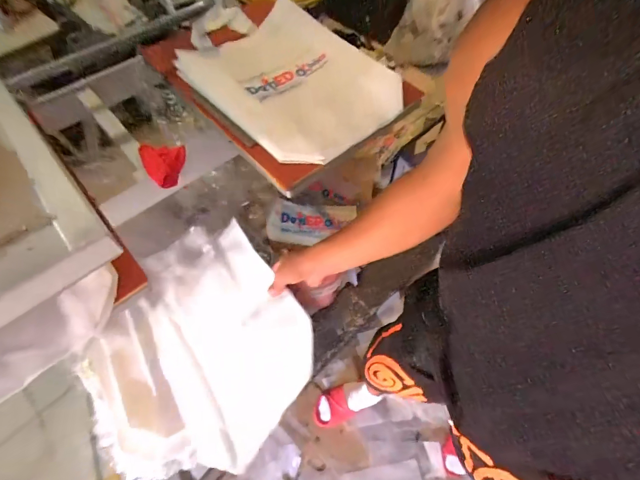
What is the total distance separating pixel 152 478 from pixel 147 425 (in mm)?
136

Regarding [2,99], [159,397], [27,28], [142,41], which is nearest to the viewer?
[2,99]

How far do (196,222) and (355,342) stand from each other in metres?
0.75

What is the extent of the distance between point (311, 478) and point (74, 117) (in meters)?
1.35

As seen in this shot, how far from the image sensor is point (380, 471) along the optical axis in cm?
116.9

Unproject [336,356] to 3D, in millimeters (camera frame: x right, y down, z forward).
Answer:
(63, 454, 1346)

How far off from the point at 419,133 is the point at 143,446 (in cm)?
134.8

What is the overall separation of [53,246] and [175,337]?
0.40 meters

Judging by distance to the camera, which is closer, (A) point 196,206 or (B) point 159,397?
(B) point 159,397

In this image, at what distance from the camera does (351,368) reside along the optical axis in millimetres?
1356

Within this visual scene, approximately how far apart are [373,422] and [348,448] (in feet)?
0.42

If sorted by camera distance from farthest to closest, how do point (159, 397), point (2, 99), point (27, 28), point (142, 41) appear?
point (27, 28), point (142, 41), point (159, 397), point (2, 99)

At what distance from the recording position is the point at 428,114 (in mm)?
1398

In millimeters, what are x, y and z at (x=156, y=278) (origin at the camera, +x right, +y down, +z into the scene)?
(-449, 106, 947)

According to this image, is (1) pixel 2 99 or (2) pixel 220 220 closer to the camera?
(1) pixel 2 99

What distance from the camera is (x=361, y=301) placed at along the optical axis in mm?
1399

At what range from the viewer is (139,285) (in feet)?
1.77

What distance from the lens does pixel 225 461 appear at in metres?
0.60

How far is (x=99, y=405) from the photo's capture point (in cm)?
79.8

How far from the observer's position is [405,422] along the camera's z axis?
1254 millimetres

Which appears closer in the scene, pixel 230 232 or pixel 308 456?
pixel 230 232

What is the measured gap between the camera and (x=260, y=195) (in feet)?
4.12

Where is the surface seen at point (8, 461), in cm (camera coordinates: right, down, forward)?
(-99.0, 70.4, 109.8)
